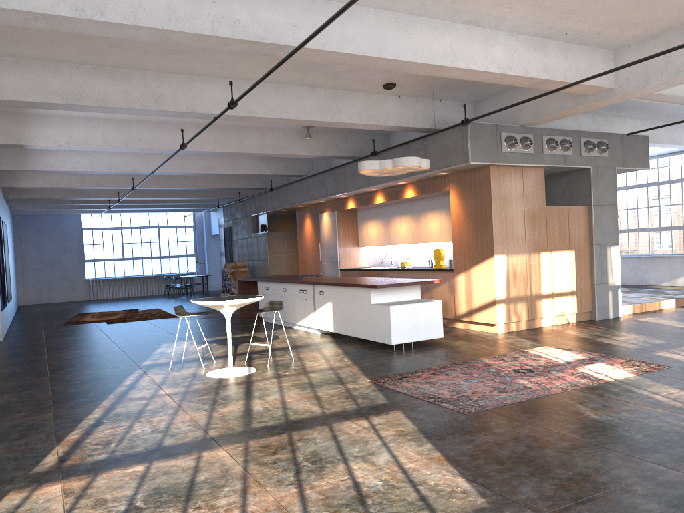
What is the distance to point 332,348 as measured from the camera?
29.4 ft

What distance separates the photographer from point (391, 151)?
36.2 feet

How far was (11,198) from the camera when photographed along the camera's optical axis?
55.6 feet

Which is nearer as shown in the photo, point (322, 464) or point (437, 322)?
point (322, 464)

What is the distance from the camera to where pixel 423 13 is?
6.37 m

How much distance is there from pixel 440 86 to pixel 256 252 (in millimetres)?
10191

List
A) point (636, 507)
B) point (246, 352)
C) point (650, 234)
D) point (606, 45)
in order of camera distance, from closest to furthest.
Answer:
point (636, 507), point (606, 45), point (246, 352), point (650, 234)

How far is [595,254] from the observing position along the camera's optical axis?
34.4 ft

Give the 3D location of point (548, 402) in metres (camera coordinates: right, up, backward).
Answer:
(1.64, -1.20, -5.33)

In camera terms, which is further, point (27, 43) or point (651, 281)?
point (651, 281)

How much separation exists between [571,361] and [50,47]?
7057 mm

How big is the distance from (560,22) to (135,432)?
6.24 m

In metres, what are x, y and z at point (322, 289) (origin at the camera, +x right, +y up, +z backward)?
(-0.76, -0.35, -10.22)

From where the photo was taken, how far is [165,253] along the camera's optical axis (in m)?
26.2

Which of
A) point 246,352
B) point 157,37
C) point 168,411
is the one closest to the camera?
point 157,37

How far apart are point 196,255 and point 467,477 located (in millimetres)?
24719

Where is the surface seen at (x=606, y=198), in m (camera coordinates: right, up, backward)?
(4.29, 1.27, -10.61)

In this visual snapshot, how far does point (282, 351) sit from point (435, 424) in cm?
444

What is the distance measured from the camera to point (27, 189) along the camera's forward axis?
17.1 meters

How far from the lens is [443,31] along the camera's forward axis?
21.6 ft

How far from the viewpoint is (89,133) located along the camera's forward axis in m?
10.1

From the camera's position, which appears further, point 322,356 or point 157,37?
point 322,356

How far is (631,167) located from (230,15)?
326 inches
